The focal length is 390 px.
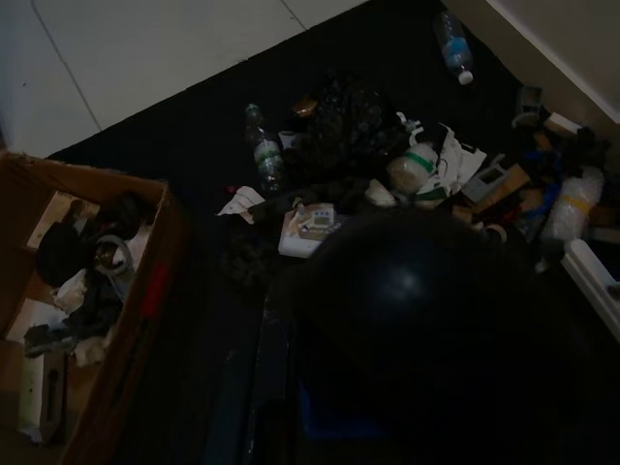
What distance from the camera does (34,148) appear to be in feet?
2.13

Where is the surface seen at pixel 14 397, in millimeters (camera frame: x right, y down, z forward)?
(-395, 220, 506)

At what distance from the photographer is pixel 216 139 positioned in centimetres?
65.0

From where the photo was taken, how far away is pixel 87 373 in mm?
519

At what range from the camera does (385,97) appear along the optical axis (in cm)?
59.2

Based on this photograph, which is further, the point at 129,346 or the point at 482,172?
the point at 482,172

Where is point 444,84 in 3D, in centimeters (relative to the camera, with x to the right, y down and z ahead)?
(24.0, -26.6, 68.6)

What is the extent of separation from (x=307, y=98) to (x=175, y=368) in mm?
453

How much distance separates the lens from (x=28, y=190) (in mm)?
532

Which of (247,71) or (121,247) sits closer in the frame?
(121,247)

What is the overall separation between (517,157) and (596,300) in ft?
0.85

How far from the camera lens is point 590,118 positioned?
62.3cm

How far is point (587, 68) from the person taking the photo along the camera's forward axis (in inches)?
23.77

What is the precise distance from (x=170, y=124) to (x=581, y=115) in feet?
2.27

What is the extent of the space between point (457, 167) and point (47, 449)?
26.69 inches

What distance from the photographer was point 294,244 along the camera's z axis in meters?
0.58

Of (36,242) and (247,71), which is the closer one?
(36,242)

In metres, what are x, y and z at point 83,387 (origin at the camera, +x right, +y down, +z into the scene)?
(-0.305, 0.209, 0.512)

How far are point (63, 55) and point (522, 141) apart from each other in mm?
875

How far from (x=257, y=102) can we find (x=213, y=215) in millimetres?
223

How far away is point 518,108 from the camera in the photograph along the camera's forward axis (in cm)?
66.2
